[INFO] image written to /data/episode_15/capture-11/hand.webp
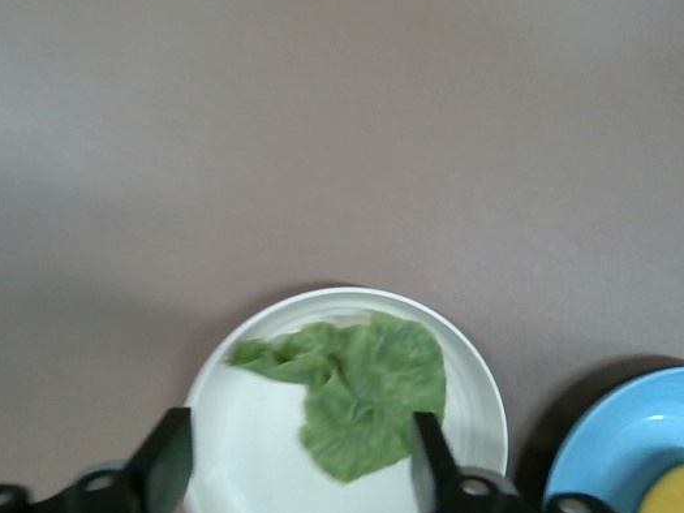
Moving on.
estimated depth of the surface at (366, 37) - 12in
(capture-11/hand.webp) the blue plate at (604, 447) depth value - 12in
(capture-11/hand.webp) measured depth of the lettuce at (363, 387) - 12in
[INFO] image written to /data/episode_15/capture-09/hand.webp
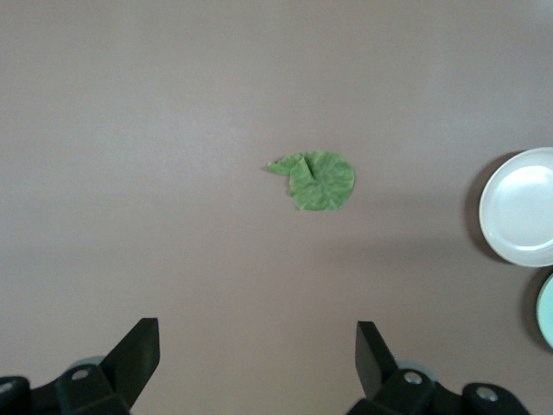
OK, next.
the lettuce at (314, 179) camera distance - 23in
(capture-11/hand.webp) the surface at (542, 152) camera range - 13in
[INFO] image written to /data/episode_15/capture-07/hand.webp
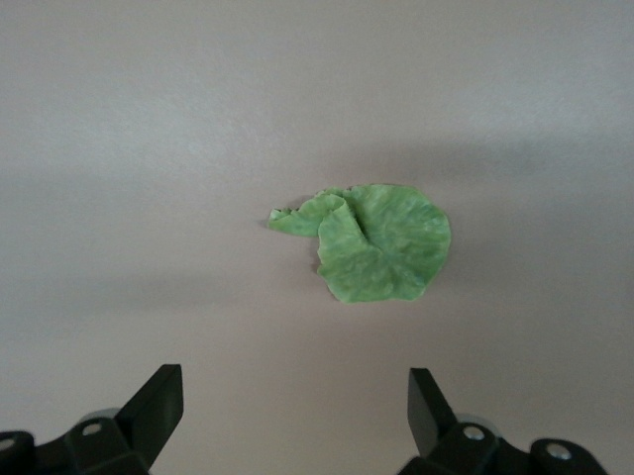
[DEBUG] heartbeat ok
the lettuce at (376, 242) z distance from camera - 13in
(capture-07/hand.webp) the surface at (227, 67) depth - 12in
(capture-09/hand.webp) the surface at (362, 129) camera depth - 22in
